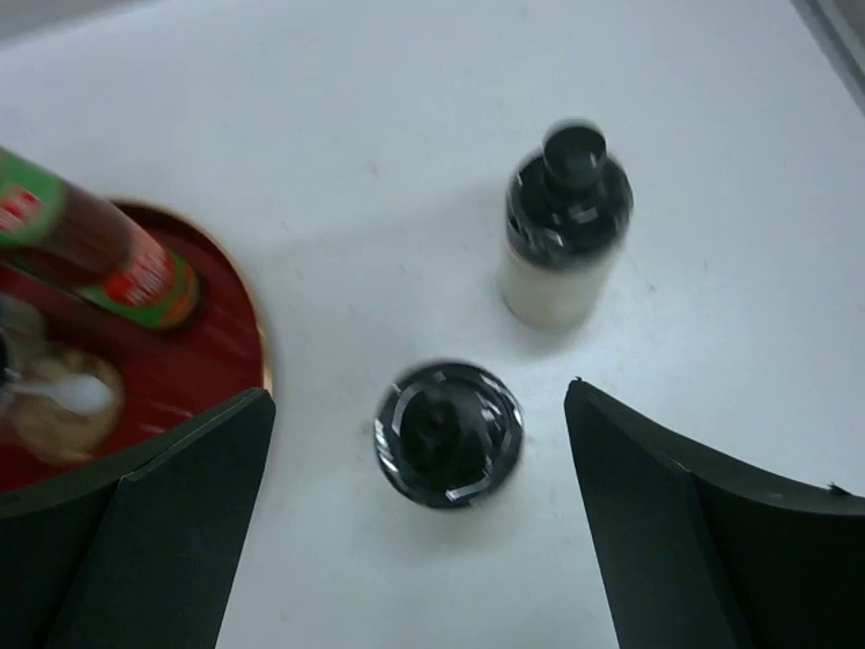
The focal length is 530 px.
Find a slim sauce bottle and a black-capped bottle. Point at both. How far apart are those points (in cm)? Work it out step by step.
Slim sauce bottle: at (64, 235), depth ~ 25.6 cm
Black-capped bottle: at (569, 192), depth ~ 22.4 cm
Difference across the image ~ 23.8 cm
Depth difference = 25.6 - 22.4 = 3.2 cm
Straight-line distance = sqrt(difference across the image**2 + depth difference**2) = sqrt(23.8**2 + 3.2**2) = 24.0 cm
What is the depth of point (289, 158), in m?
0.404
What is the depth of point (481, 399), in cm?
23.1
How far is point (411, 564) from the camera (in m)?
0.305
